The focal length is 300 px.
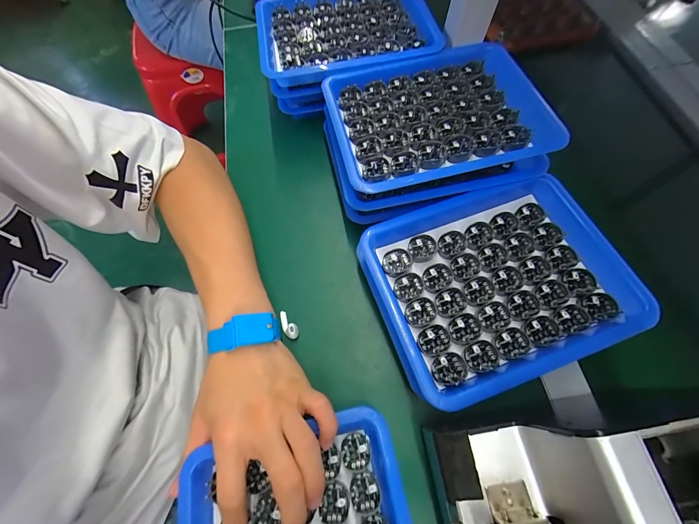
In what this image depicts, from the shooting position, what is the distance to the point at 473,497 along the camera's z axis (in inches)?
7.35

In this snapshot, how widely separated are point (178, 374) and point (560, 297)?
1.399 ft

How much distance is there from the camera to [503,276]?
281 mm

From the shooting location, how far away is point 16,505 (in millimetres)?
213

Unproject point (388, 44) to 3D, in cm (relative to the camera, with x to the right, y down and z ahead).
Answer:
(4.8, -26.4, 36.2)

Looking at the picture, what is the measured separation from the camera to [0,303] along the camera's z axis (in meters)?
0.22

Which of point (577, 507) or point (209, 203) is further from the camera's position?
point (209, 203)

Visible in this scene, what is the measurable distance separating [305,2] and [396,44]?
0.15 metres

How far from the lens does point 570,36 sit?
487mm

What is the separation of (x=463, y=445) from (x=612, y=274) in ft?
0.72

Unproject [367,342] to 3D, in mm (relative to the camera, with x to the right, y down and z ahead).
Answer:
(18, 83, 306)

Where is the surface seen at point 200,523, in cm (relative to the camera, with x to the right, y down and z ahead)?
(-11.8, 20.7, 23.6)

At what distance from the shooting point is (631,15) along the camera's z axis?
2.924ft

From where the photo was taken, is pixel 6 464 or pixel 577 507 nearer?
pixel 577 507

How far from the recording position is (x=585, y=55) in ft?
1.69

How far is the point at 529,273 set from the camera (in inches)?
11.11

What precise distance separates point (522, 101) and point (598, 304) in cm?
21.1

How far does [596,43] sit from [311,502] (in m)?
0.73

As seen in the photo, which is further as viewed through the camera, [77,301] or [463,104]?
[463,104]

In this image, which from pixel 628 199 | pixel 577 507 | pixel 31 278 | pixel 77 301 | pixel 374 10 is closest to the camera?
pixel 577 507

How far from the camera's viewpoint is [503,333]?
0.26 m

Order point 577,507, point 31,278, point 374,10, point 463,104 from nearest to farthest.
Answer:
point 577,507
point 31,278
point 463,104
point 374,10

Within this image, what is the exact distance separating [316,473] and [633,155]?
0.97m
